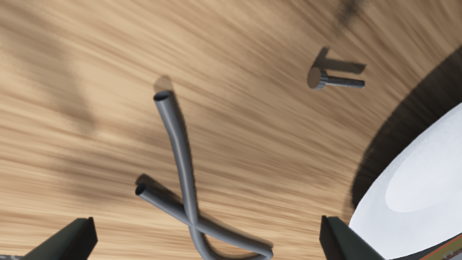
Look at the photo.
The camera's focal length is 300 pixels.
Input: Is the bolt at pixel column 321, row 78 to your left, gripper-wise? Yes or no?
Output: no
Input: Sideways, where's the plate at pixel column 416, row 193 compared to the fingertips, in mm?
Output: 155mm right
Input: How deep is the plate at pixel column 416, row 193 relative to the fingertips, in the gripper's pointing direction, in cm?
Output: about 11.1cm
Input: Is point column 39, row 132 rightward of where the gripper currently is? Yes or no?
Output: no
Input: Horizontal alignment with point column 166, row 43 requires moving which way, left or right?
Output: left
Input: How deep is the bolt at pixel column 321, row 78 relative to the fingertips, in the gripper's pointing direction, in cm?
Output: about 3.3cm
